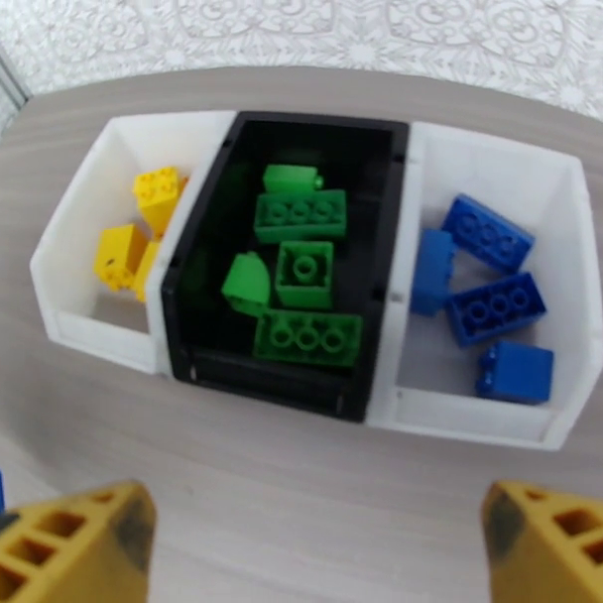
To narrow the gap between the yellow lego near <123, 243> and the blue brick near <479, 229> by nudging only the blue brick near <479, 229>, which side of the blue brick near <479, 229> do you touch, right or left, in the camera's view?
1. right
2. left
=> 1. right
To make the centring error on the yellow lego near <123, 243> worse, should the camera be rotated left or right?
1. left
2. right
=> 2. right
